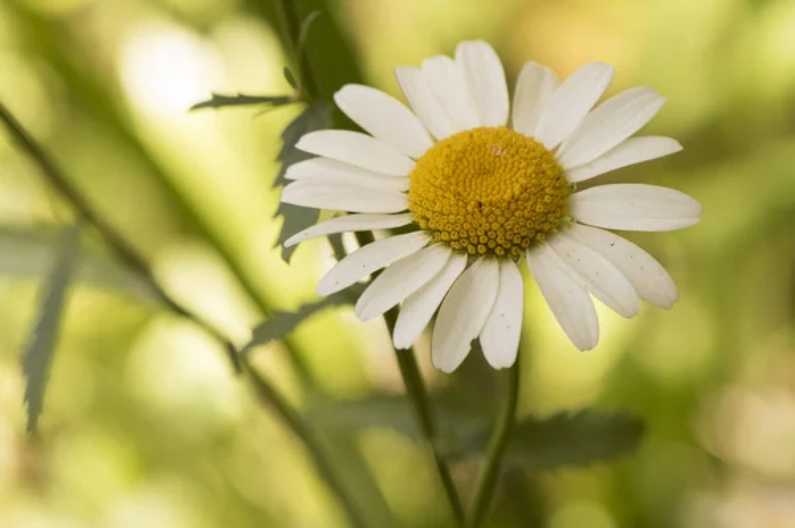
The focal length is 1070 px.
Operator: How much distance separates the camera from the white petal near [350, 225]?
Robot: It's about 10.8 centimeters away.
Operator: What is the real-world size of the white petal near [350, 225] at its longest?
Robot: Best guess, 1.3 centimeters.
Operator: will need to grip the flower disc florets, how wide is it
Robot: I'd put it at 1.7 centimeters.
Operator: What depth would a depth sensor at the camera report for the daisy flower?
Robot: That's 11.3 centimeters.
